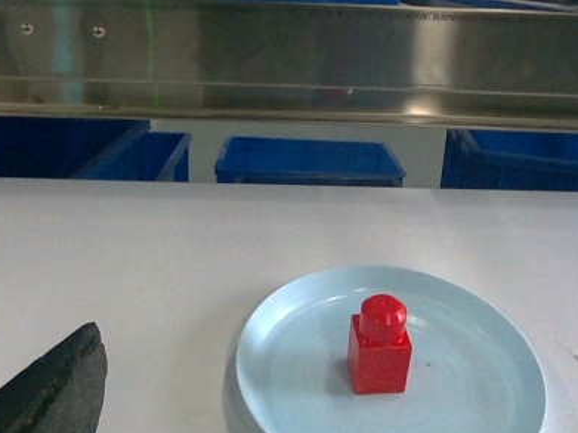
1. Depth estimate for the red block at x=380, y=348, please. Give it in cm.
33.5 cm.
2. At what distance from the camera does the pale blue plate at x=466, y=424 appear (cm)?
33.4 cm.
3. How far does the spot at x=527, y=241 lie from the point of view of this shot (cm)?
51.2 cm.
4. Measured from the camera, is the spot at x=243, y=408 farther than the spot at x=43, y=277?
No.
